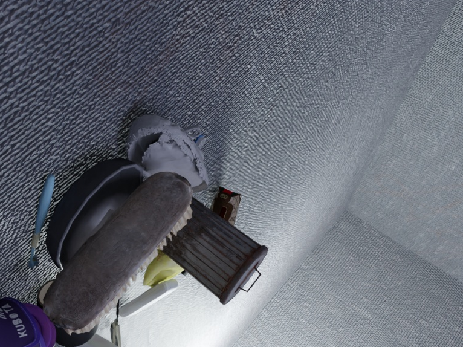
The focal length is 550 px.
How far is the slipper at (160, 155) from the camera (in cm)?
84.2
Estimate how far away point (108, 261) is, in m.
0.733
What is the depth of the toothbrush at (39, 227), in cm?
71.7
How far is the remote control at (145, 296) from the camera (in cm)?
116.9
